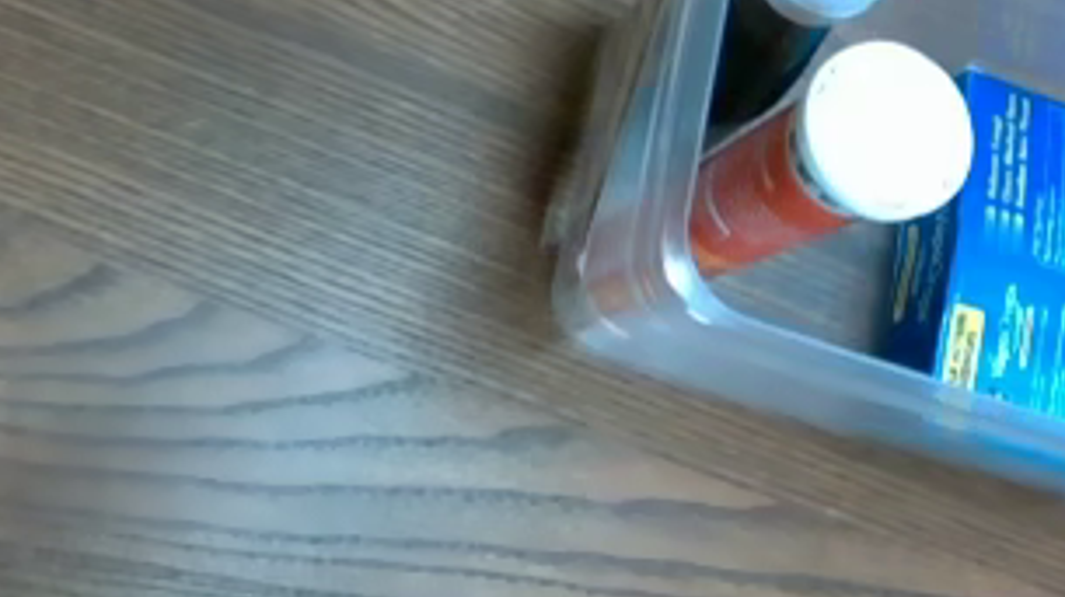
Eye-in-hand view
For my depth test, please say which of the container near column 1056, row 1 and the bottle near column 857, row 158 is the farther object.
the container
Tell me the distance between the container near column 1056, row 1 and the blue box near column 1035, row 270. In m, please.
0.079 meters
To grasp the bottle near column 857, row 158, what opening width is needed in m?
0.027 meters
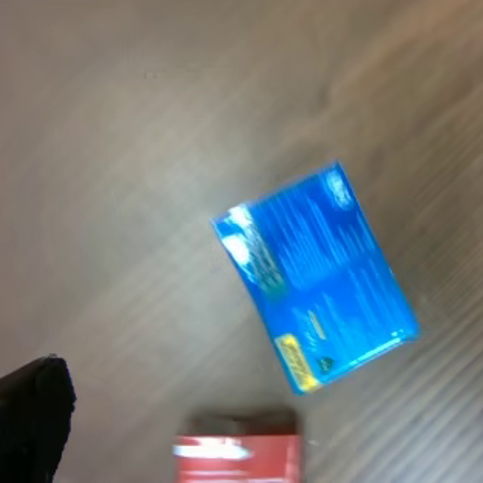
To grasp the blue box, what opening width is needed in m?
0.078 meters
